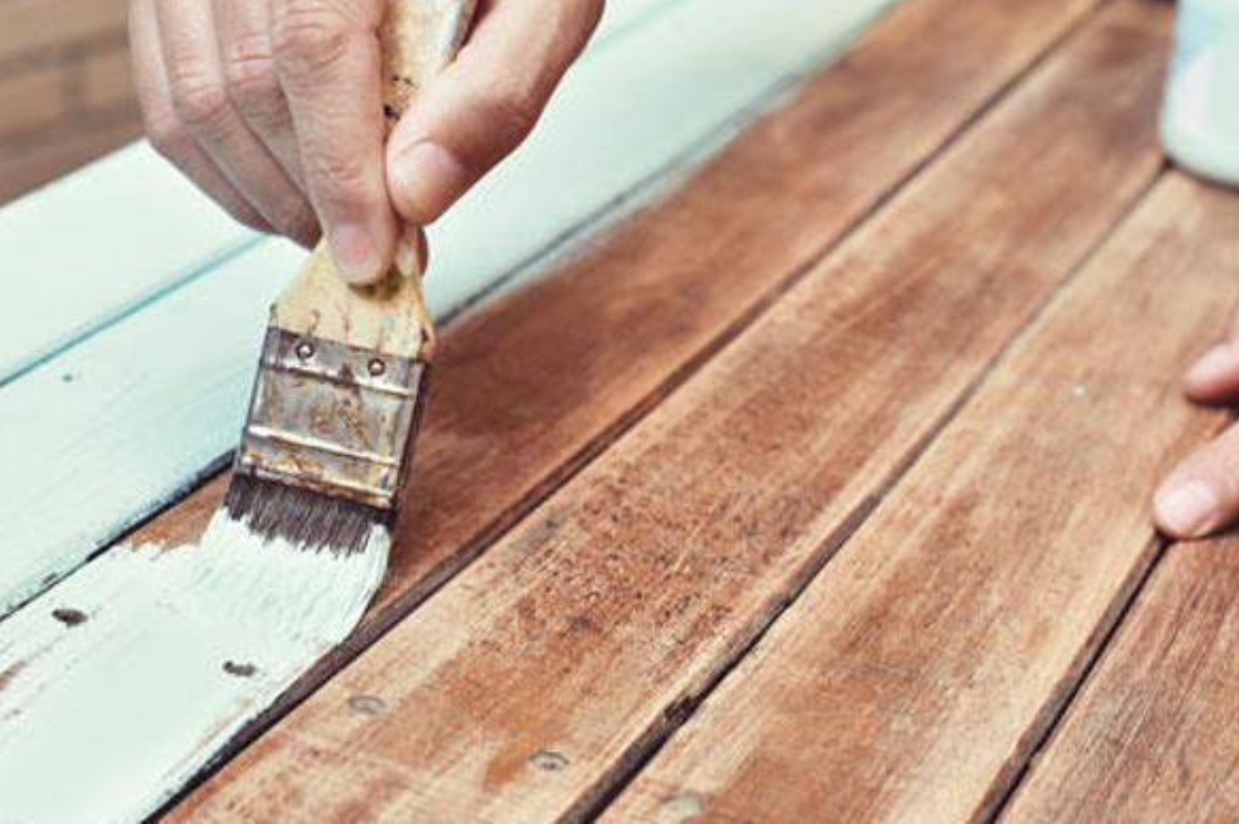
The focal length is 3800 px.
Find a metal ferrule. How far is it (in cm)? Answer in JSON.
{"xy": [332, 417], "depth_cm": 93.9}
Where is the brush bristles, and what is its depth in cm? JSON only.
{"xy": [300, 515], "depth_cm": 93.8}
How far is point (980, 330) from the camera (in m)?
1.10
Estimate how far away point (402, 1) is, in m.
0.97
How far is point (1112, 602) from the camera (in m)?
0.96
